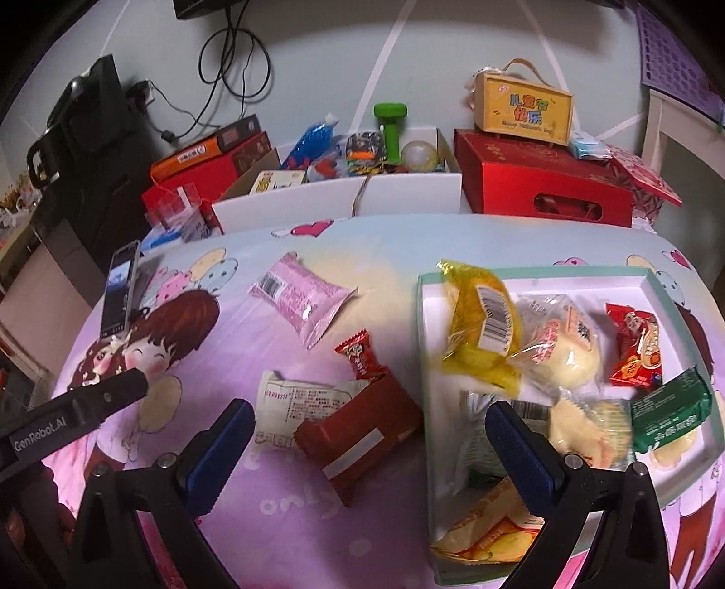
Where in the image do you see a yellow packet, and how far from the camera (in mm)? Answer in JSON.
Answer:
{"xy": [480, 326], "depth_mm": 160}

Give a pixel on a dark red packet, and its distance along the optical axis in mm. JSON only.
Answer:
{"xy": [363, 435], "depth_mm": 154}

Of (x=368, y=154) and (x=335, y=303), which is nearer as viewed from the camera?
(x=335, y=303)

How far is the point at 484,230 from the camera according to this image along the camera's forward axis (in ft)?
1.013

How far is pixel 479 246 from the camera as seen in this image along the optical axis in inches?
11.43

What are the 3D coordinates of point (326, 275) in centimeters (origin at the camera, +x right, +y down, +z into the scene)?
(-4.2, -4.6, 28.6)

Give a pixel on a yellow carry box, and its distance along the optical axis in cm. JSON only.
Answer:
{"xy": [526, 109], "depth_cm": 36.4}

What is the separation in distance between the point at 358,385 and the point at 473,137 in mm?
529

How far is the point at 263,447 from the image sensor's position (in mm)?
182

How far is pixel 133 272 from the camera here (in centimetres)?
31.1

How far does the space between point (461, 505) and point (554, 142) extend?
2.117 feet

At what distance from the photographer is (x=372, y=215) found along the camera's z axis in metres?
0.391

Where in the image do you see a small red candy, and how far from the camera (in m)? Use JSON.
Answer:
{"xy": [360, 358], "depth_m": 0.208}

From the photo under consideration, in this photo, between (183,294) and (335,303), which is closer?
(335,303)

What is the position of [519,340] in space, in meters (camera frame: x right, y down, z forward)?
(0.098, 0.013, 0.161)

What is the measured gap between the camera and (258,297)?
283mm

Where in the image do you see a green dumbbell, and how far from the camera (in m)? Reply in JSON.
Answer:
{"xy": [390, 132], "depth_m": 0.508}

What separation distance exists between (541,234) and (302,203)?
33.8 centimetres

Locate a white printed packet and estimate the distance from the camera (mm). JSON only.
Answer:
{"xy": [295, 403], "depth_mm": 187}

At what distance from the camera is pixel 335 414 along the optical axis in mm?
159

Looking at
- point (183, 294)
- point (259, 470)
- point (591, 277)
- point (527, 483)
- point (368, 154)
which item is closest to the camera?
point (527, 483)

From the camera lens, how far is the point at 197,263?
0.349 meters

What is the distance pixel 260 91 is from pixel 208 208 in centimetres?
31.7
